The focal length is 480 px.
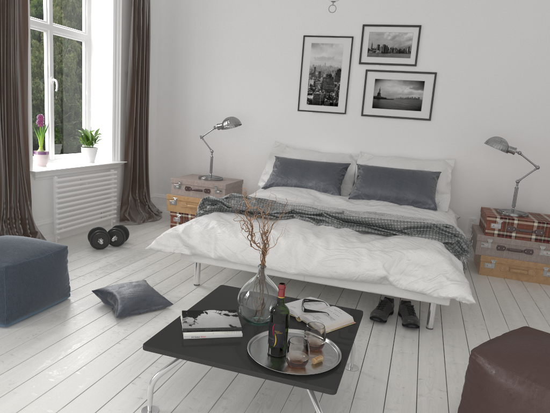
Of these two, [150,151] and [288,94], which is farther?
[150,151]

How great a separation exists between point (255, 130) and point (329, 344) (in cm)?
379

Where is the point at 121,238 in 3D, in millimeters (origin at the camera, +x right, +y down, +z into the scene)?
(-1412, 293, 4370)

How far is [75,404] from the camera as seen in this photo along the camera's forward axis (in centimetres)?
205

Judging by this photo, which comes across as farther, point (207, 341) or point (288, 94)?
point (288, 94)

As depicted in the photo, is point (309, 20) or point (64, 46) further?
point (309, 20)

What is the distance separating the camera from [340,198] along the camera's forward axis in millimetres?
4523

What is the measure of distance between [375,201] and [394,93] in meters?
1.27

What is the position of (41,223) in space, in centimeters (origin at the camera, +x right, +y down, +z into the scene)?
(-210, 15, 428)

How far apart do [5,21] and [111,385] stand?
2921 millimetres

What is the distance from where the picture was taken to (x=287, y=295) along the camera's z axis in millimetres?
3499

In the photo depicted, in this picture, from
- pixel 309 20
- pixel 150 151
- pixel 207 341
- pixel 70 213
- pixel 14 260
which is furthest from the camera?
pixel 150 151

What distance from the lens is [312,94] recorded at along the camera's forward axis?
17.3 ft

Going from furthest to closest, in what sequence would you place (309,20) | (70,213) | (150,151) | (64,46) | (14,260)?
(150,151) → (309,20) → (64,46) → (70,213) → (14,260)

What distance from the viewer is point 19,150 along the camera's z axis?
384 centimetres

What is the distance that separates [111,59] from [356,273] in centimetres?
361

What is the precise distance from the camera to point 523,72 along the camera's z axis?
4.63m

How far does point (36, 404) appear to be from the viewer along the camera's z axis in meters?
2.03

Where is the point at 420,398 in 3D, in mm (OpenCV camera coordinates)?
(698, 922, 2288)

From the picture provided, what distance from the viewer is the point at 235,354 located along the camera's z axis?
76.4 inches

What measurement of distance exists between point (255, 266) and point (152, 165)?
319 centimetres

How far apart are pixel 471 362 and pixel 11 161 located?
3586mm

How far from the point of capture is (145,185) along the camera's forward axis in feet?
18.7
